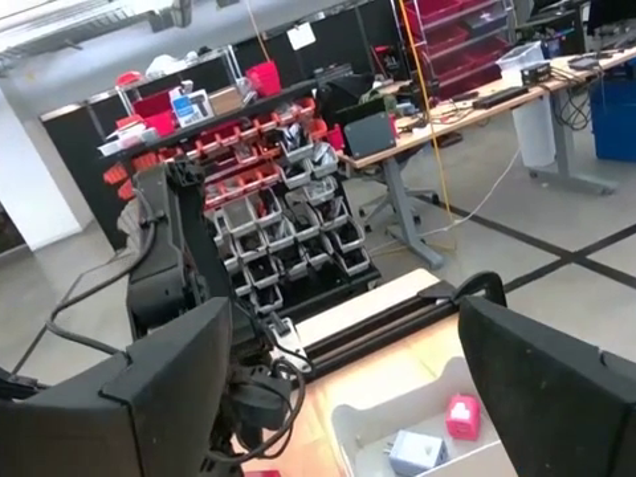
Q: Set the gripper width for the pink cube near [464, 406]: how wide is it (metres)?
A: 0.039
